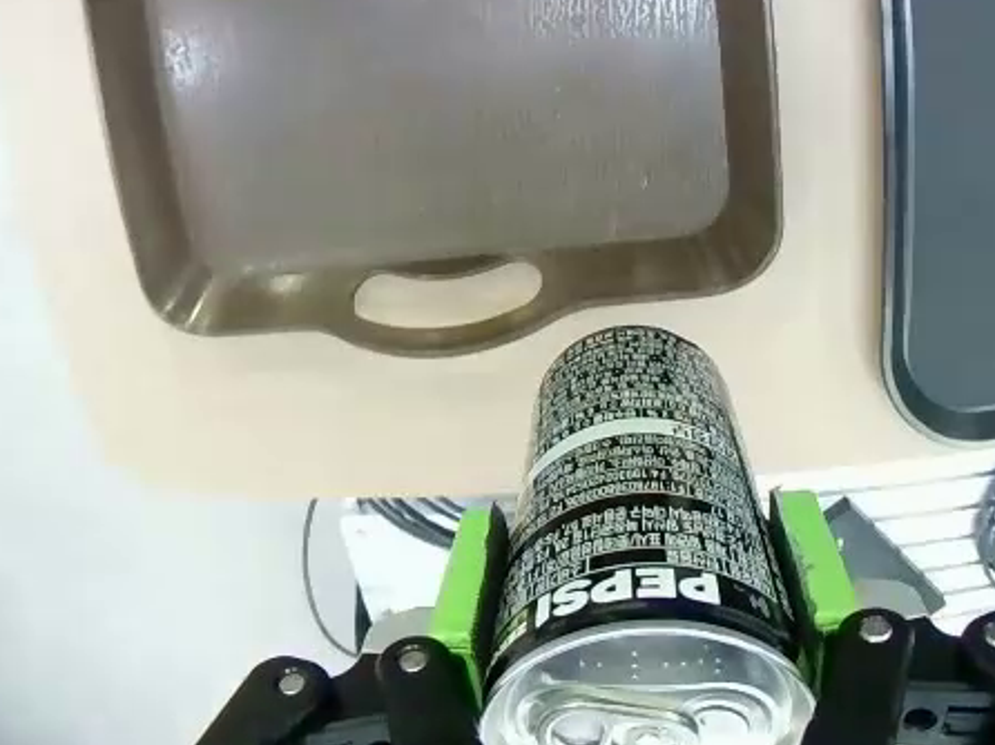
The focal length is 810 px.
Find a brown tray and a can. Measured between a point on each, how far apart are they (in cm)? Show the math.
Brown tray: at (507, 63), depth ≈ 31.7 cm
Can: at (645, 688), depth ≈ 10.3 cm
Difference across the image ≈ 15.6 cm
Depth difference = 31.7 - 10.3 = 21.4 cm
Distance = sqrt(difference across the image^2 + depth difference^2) = sqrt(15.6^2 + 21.4^2) = 26.5 cm
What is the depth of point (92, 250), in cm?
35.7
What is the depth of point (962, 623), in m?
0.630
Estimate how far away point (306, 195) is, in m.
0.340
